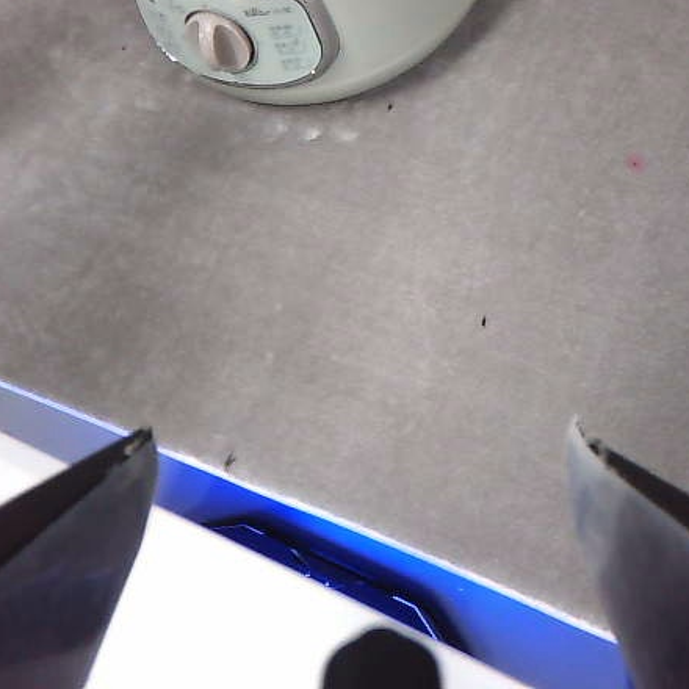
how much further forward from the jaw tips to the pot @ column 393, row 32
Approx. 33.7cm
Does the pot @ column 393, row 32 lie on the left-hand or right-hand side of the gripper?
Right
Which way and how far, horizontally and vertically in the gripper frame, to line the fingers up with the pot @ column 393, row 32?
1.2cm right, 7.4cm up
